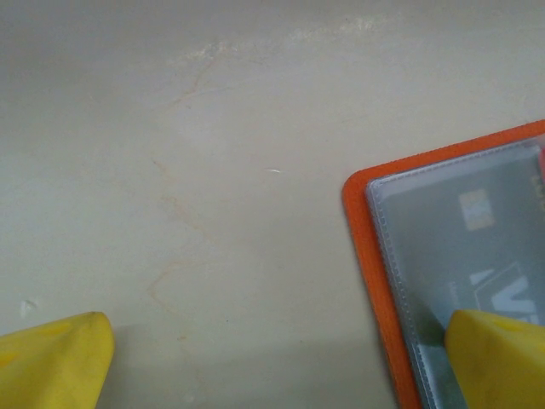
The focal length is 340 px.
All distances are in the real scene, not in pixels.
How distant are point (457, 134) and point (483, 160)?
1.1 centimetres

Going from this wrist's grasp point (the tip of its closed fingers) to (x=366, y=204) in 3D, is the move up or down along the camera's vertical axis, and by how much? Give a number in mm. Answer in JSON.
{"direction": "up", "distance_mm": 35}

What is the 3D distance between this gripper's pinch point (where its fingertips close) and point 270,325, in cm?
1.0

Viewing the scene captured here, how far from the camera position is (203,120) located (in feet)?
0.34

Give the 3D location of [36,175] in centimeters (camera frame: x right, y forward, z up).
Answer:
(-7.6, 10.6, 0.9)

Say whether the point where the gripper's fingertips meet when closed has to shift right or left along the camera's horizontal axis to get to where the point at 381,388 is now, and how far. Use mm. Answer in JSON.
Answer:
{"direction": "right", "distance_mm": 32}

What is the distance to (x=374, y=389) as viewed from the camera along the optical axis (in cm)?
10.2

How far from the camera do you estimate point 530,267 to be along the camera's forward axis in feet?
0.32

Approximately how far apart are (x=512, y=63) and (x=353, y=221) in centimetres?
7.0

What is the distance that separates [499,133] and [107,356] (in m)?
0.13

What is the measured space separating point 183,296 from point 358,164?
68 millimetres

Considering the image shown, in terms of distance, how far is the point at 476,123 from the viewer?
10.3 centimetres

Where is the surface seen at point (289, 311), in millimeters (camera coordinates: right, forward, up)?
(5, 103, -33)

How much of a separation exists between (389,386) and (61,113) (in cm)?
13.4

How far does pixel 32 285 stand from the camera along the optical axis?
10.5 cm

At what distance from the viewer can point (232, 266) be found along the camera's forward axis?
0.339 ft

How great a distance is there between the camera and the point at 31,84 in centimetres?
10.7

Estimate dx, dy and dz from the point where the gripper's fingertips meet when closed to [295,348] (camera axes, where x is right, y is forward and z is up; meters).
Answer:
(0.005, 0.009, -0.010)

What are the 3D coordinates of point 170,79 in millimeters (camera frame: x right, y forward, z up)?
(-32, 106, 39)

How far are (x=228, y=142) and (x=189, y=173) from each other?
0.051 ft

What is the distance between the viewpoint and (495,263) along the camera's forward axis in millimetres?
99

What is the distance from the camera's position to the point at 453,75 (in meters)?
0.10
